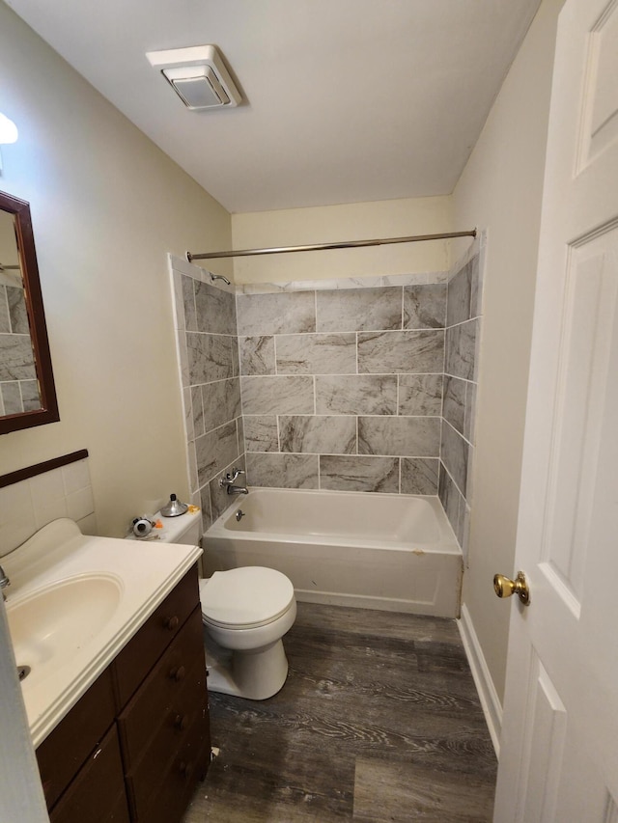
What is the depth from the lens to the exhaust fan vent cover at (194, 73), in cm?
122.2
